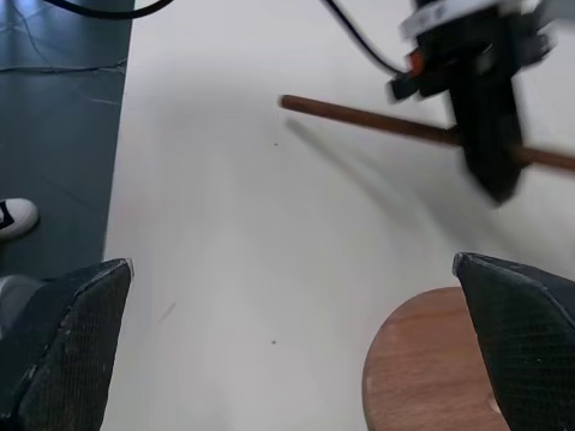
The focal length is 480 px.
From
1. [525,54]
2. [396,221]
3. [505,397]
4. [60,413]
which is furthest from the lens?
[396,221]

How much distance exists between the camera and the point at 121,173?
33.5 cm

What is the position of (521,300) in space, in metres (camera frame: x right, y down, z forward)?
(0.039, 0.014, 0.082)

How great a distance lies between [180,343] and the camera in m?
0.255

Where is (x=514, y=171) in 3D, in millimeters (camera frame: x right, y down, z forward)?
(120, -23, 263)

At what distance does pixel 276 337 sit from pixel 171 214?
0.112 m

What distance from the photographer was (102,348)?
0.081 metres

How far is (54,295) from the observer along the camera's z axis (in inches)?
2.83

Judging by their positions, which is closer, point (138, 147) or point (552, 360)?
point (552, 360)

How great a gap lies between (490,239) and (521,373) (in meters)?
0.268

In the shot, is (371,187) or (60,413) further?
(371,187)

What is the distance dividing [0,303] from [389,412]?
0.317m

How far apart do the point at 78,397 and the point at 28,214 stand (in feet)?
4.014

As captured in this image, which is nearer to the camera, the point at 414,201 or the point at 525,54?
the point at 525,54

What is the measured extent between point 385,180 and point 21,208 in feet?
3.469

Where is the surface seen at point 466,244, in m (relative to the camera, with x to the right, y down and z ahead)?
(0.118, 0.019, 0.325)

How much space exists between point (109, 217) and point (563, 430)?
28.8 centimetres

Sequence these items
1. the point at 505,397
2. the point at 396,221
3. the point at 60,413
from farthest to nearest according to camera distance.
the point at 396,221
the point at 505,397
the point at 60,413

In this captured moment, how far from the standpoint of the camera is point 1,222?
3.533 feet

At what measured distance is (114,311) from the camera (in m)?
0.089

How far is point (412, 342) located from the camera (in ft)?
0.859

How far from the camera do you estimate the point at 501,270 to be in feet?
0.294

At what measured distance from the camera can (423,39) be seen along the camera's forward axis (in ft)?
0.837
